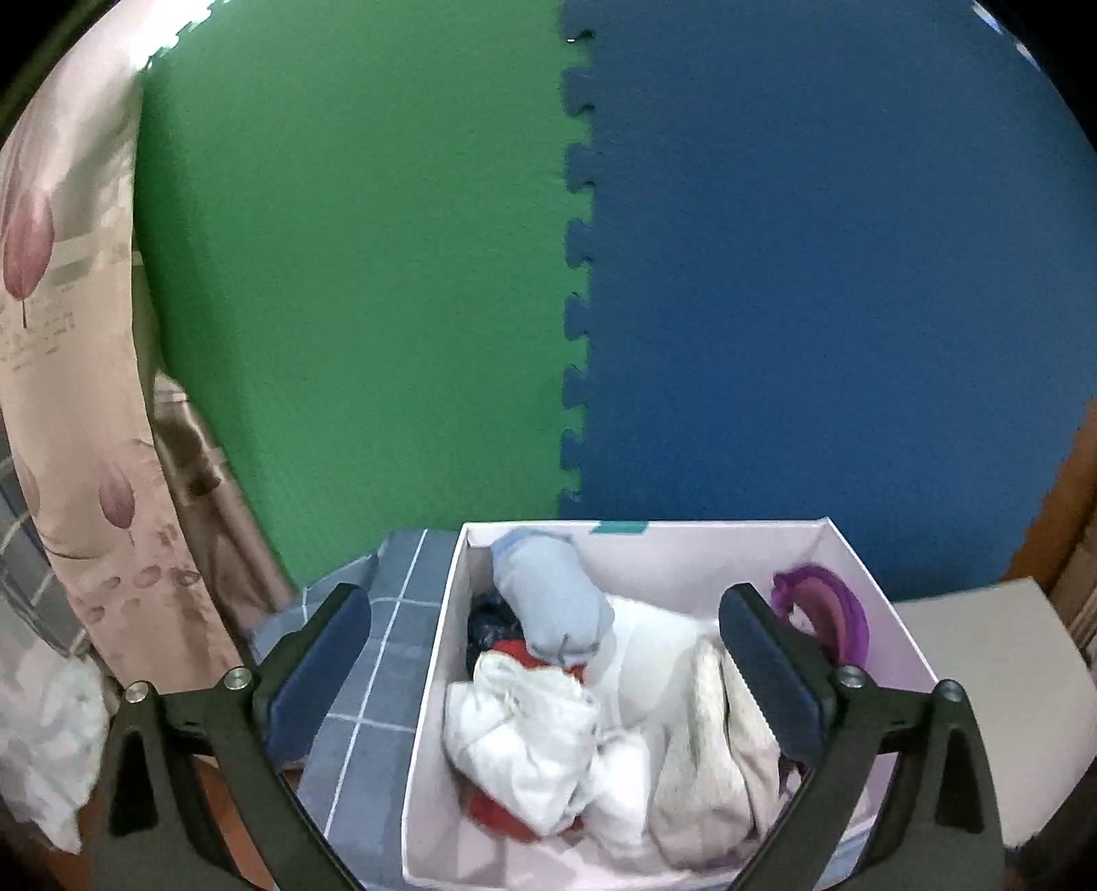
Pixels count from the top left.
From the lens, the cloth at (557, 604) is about 9 inches away.
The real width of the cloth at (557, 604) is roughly 2 inches.
